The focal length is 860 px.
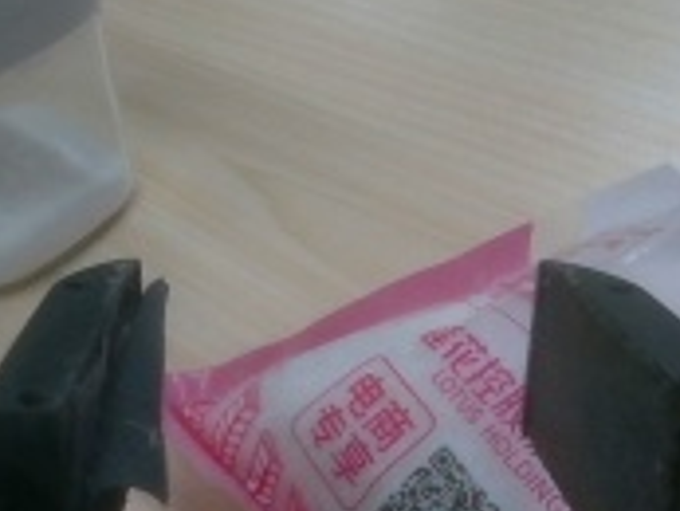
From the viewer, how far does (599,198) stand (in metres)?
0.200

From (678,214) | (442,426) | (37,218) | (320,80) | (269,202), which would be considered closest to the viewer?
(442,426)

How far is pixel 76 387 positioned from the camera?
72mm

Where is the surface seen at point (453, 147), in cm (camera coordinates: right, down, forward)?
(3.8, -3.7, 29.5)

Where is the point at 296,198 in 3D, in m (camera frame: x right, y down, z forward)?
(-0.014, -0.018, 0.275)

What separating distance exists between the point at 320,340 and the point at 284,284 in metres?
0.060

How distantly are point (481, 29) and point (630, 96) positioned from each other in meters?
0.069

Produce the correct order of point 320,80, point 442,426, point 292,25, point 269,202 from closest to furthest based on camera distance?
1. point 442,426
2. point 269,202
3. point 320,80
4. point 292,25

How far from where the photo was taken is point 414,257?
0.255 meters

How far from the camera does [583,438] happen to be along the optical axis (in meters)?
0.091

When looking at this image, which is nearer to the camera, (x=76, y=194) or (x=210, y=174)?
(x=76, y=194)

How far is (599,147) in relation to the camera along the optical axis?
0.295 metres

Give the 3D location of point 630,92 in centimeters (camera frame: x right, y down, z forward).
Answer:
(10.4, -5.9, 32.0)

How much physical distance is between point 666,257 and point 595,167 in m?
0.115

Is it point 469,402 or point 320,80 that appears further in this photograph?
point 320,80

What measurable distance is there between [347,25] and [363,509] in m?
0.247

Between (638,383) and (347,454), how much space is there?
8.8 cm

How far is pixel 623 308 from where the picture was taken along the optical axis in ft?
0.297

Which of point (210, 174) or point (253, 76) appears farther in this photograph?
point (253, 76)

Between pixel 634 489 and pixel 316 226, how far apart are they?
0.191 m

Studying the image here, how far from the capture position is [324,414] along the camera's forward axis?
168 mm

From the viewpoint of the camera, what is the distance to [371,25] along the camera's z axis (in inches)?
14.02

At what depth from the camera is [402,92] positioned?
32.0 centimetres
